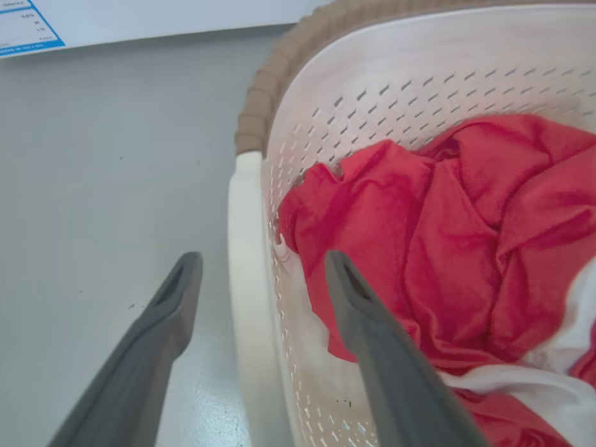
As the crow flies, the surface at (55, 189) to the surface at (511, 223) is 315mm.
The estimated depth of the surface at (352, 95) from the camera is 157mm.
Between the surface at (397, 118) and the surface at (88, 170), the distance is 231mm.
The z-distance from the camera to the surface at (540, 337) is 168mm.
The camera depth at the surface at (88, 170) is 231mm.
The depth of the surface at (397, 118) is 193mm.
The real-world distance between the surface at (540, 337) and the surface at (6, 126) is approximately 393mm.
The surface at (511, 223) appears at a camera distance of 183mm.
